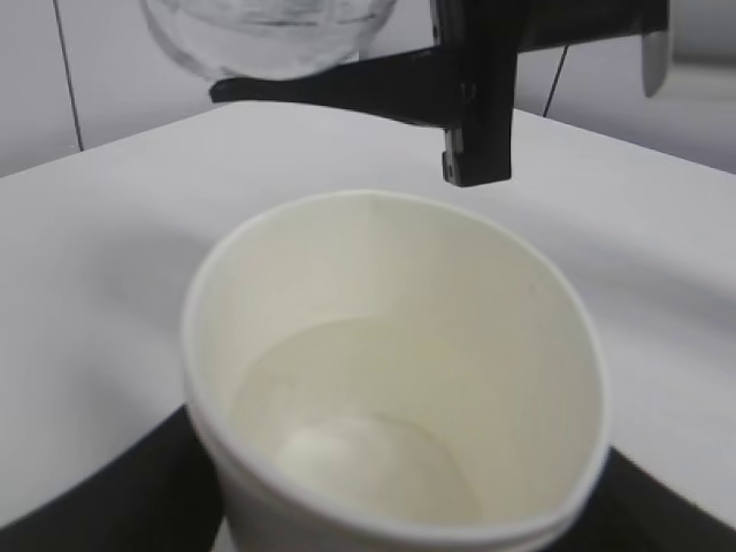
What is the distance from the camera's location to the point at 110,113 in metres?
0.439

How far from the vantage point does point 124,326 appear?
0.891 ft

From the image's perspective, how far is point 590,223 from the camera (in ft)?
1.386

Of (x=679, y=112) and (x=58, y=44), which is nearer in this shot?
(x=58, y=44)

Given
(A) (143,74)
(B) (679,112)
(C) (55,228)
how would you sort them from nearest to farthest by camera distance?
(C) (55,228)
(A) (143,74)
(B) (679,112)

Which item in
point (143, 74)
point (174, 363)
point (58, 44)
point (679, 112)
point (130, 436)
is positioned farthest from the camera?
point (679, 112)

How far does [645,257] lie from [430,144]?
0.686ft

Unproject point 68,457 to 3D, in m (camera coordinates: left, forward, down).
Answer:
(0.111, 0.211, 0.074)

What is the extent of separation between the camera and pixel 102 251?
31.8 centimetres

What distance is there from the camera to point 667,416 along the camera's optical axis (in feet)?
0.873

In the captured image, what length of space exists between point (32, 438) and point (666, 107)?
604 millimetres

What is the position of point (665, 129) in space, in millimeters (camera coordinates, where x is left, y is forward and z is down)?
(-306, 588, -132)

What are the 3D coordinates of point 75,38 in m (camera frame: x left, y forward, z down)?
(0.202, 0.394, -0.151)

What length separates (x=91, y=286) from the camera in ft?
0.958

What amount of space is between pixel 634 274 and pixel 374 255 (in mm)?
303

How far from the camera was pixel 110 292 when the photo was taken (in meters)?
0.290

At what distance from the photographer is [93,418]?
0.744ft

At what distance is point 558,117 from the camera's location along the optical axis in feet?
2.094

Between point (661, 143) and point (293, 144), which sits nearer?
point (293, 144)

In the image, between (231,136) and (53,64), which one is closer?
(53,64)

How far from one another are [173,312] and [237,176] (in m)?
0.157

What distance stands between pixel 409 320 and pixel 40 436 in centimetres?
16.9

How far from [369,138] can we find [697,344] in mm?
307
